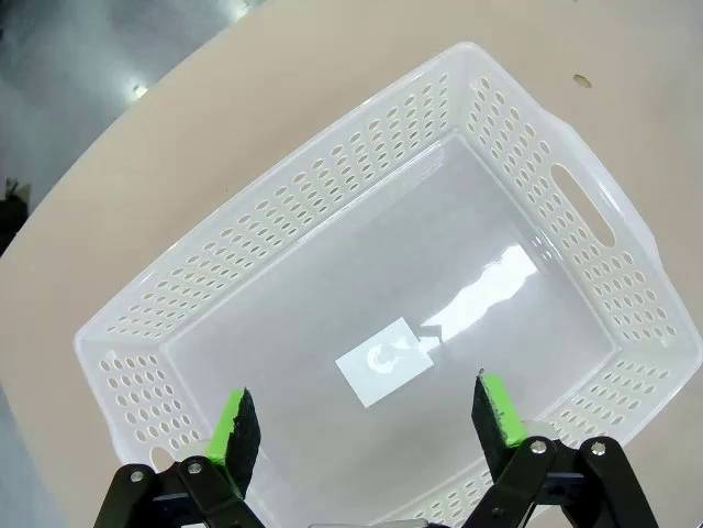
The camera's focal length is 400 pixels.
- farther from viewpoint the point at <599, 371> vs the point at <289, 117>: the point at <289, 117>
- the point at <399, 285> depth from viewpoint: 0.246m
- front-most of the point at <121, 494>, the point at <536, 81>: the point at <121, 494>
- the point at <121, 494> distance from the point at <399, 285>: 0.197m
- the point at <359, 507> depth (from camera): 0.229m
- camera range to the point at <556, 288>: 0.229m
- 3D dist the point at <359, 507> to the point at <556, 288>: 0.190m
